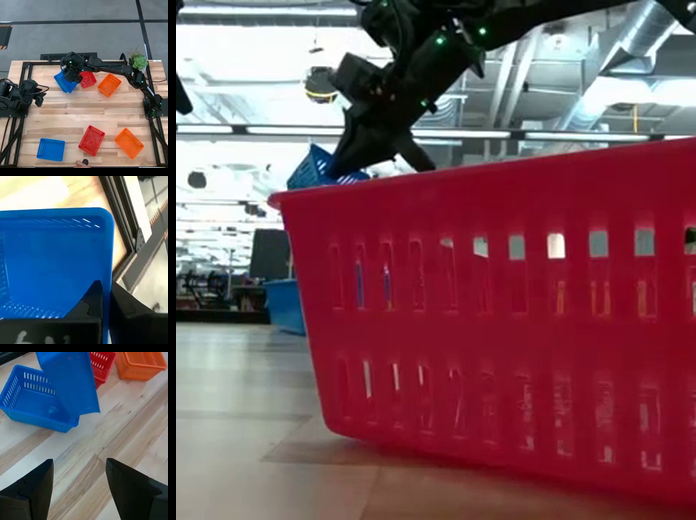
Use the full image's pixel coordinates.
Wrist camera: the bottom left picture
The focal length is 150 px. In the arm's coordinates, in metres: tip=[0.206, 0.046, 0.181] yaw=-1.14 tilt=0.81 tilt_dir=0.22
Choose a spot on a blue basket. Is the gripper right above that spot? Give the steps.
Blue basket: pixel (71, 380)
Where the gripper would land: (49, 494)
Gap right in the image ≈ 0.009 m
Gap up in the image ≈ 0.138 m
Image right, in the arm's axes = (cos(yaw), sin(yaw)) = (cos(-1.14), sin(-1.14)) = (0.418, -0.909)
Image up, in the arm's axes = (-sin(yaw), cos(yaw)) = (0.909, 0.418)
Move = gap right × image right + gap up × image up = 0.009 × (0.418, -0.909) + 0.138 × (0.909, 0.418) = (0.129, 0.050) m
Goal = tip + move = (0.206, 0.046) + (0.129, 0.050) = (0.335, 0.096) m
Length of the move = √(0.129² + 0.050²) = 0.138 m
Lined up (within 0.02 m)? 0.138 ≥ 0.02, so no
